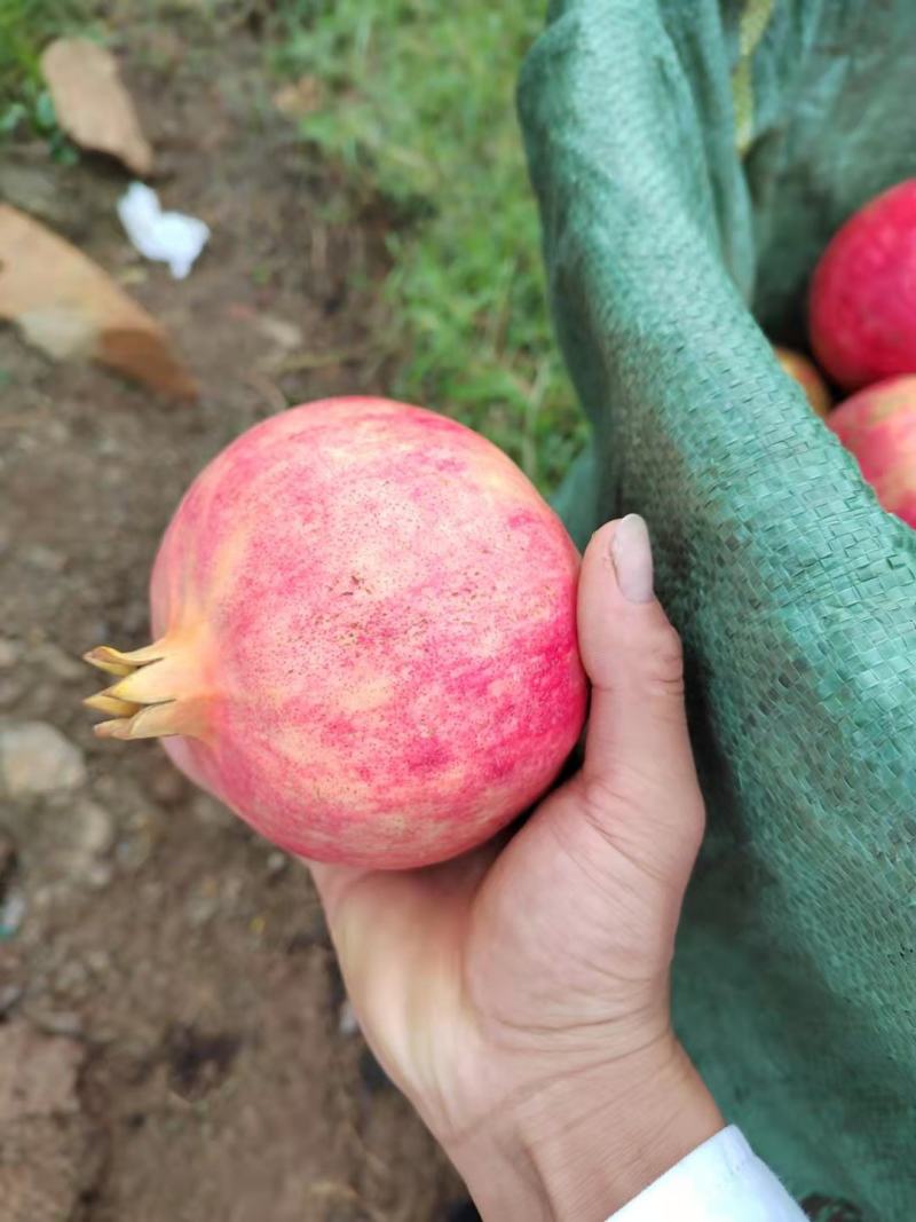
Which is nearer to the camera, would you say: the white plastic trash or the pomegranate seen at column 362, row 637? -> pomegranate
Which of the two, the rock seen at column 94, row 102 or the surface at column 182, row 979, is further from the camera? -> rock seen at column 94, row 102
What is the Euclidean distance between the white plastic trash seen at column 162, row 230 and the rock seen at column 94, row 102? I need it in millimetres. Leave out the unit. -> 66
